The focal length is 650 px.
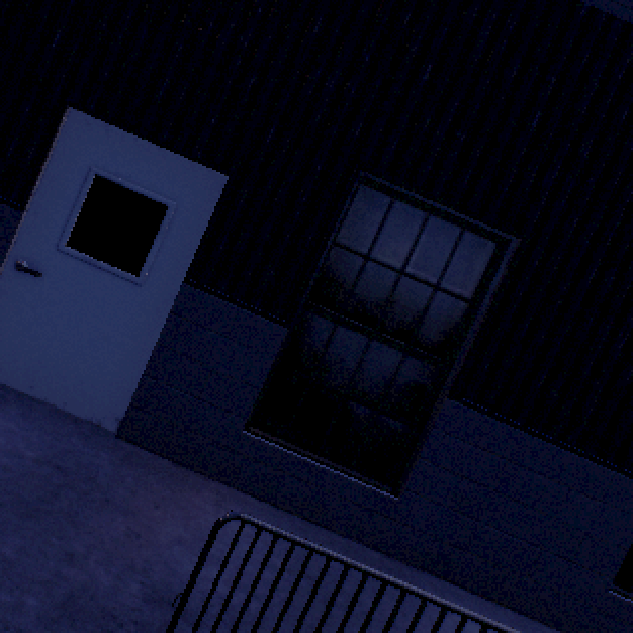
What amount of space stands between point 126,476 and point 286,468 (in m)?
1.47

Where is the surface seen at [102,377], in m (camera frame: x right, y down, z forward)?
(-1.94, 0.53, 5.60)

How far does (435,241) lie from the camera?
233 inches

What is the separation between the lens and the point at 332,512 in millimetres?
6023

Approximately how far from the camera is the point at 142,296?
18.2ft

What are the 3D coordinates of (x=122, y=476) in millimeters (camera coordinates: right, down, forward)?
(-1544, 1230, 5010)

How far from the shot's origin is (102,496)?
4.56 m

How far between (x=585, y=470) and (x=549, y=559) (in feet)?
2.79

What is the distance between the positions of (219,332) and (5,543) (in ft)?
8.29

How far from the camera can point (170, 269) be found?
18.2ft

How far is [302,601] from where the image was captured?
4655 mm

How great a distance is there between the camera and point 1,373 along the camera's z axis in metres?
5.46

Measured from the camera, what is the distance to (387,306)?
19.5ft

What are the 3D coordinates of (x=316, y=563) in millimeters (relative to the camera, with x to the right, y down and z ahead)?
(-63, 1875, 5316)

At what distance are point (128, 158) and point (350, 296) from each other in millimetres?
2306

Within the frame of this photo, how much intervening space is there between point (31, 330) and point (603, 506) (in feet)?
17.2

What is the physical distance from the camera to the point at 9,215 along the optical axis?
516cm
